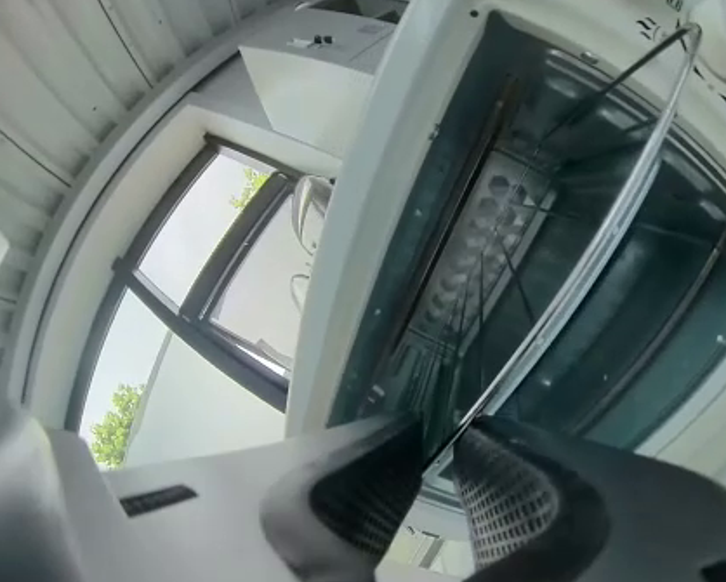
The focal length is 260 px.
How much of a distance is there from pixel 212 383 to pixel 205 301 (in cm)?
37.9

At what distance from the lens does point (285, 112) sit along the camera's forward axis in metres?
0.907

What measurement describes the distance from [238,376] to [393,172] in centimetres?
120.8

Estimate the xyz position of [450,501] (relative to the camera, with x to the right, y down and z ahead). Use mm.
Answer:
(64, 182, 181)

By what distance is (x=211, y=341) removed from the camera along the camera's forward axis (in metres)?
1.167

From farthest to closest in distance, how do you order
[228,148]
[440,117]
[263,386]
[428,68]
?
[228,148], [263,386], [440,117], [428,68]

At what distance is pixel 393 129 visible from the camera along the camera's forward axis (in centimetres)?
8.6

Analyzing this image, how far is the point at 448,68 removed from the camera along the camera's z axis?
0.073 meters

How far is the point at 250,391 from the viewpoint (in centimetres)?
107.3

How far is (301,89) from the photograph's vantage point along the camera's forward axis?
2.455ft

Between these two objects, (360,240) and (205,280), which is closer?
(360,240)

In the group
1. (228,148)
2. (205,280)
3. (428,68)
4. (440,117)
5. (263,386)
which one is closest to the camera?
(428,68)

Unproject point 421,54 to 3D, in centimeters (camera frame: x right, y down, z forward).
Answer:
(1.5, -8.4, 7.2)

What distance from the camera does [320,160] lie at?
3.613 feet

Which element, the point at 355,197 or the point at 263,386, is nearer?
the point at 355,197

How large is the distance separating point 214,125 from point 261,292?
998 millimetres

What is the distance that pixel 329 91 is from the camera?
694 millimetres

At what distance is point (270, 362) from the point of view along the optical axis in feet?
4.307

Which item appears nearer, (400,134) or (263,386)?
(400,134)

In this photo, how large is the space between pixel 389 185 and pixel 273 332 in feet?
4.437

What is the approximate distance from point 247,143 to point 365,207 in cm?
157.5

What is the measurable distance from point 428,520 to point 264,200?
4.749ft

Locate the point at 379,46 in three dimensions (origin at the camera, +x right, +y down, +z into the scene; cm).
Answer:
(0.1, -70.3, 59.8)
